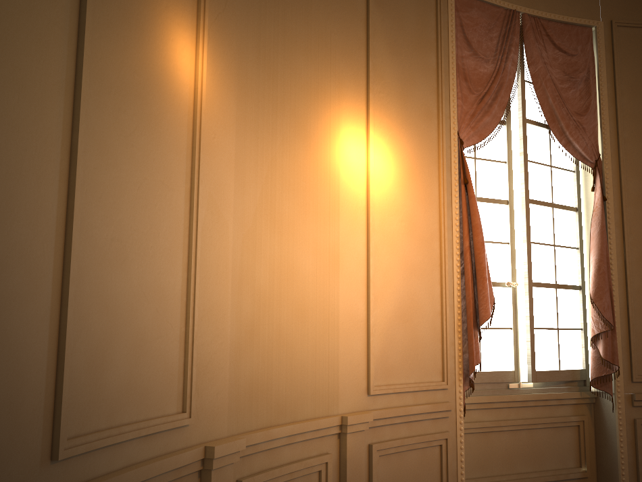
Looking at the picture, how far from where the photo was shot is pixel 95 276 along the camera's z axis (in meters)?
1.75

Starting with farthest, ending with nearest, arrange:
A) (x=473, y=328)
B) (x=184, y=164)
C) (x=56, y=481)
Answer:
(x=473, y=328) → (x=184, y=164) → (x=56, y=481)

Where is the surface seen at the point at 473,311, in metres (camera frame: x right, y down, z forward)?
(0.99, 0.46, 3.83)

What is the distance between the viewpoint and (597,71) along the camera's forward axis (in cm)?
466

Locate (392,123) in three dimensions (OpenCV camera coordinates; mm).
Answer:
(441, -724, 3703)

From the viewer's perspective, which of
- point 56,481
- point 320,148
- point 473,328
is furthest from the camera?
point 473,328

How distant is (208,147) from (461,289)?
2208 millimetres

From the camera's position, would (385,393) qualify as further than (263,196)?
Yes

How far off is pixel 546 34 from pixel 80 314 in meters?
4.16

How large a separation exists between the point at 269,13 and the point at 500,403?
9.71 feet

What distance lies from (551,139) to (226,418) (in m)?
3.44

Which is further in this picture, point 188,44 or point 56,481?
point 188,44

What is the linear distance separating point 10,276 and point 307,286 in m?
1.73

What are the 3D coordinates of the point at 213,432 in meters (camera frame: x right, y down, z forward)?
(-0.41, 0.74, 2.32)

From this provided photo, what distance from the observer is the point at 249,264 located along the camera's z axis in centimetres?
263

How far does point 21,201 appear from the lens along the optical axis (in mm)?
1451

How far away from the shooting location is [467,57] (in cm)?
420

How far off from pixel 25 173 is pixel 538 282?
370cm

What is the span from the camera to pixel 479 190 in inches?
172

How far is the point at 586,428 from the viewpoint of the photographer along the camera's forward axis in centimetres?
435

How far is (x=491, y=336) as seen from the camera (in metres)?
4.22

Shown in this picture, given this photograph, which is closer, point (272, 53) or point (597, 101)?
point (272, 53)

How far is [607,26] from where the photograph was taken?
467 cm
